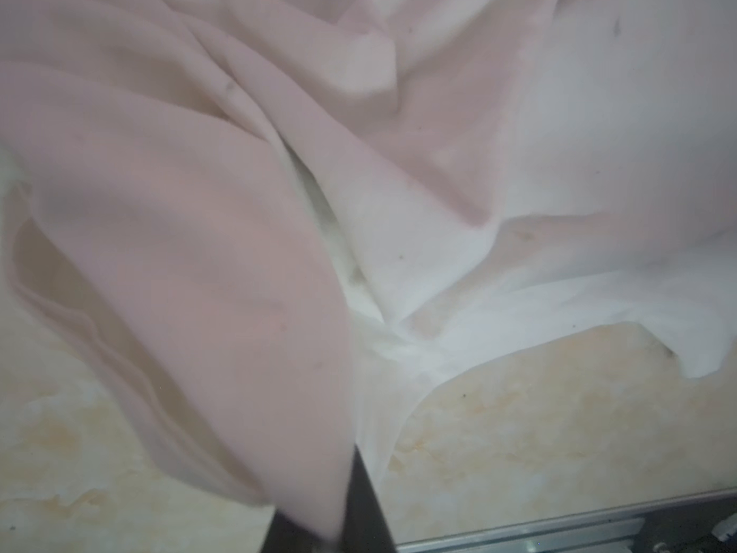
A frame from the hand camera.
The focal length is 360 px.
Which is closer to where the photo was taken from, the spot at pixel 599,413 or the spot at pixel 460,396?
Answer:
The closer one is the spot at pixel 460,396.
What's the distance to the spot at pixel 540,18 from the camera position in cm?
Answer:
Estimated at 14.6 centimetres.
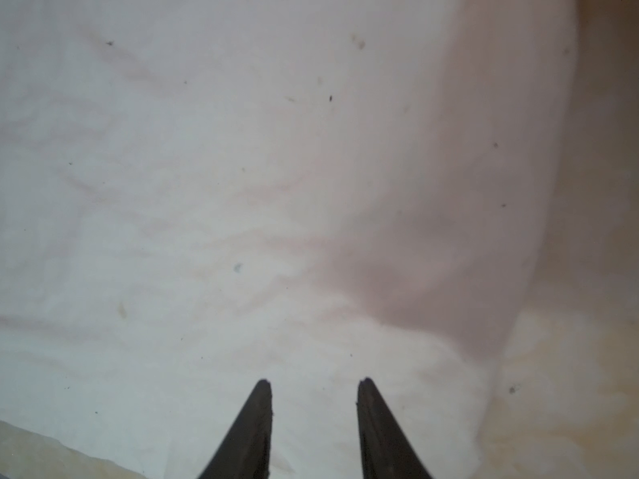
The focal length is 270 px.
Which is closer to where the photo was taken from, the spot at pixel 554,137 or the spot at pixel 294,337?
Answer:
The closer one is the spot at pixel 554,137.
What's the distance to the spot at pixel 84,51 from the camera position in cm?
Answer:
Estimated at 14.2 centimetres.
